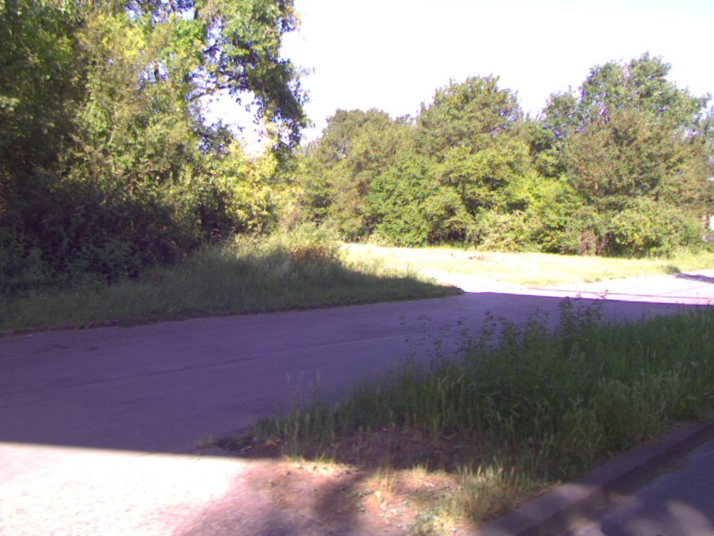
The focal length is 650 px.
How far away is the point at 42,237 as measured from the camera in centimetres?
1100

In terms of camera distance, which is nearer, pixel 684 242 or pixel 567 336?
pixel 567 336

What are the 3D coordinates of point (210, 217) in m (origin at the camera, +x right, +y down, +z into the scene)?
(-3.43, -1.11, 14.79)

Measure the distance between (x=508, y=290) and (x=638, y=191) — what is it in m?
24.1

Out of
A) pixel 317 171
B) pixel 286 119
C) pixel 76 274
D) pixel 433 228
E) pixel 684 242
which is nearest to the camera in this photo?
pixel 76 274

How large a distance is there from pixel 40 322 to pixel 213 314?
8.08 feet

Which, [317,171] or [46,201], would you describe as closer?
[46,201]

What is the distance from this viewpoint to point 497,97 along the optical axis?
154ft

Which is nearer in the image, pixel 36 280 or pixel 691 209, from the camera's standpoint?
pixel 36 280

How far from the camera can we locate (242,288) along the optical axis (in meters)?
10.6

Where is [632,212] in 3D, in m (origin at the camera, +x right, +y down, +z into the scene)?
(12.60, -2.56, 32.30)

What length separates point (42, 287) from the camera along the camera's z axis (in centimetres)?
931

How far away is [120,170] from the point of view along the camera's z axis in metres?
11.3

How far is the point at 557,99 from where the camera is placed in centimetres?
4716

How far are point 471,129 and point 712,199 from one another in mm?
15584

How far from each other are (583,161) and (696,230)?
6313 millimetres

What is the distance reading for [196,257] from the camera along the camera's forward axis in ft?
39.3

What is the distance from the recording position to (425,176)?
148 ft

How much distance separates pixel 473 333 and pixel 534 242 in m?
30.7

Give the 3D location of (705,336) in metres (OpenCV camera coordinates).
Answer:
(3.80, 0.72, 7.86)

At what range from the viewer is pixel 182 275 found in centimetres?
1087

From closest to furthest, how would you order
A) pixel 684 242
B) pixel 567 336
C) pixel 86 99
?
1. pixel 567 336
2. pixel 86 99
3. pixel 684 242

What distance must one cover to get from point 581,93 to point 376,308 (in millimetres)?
40314
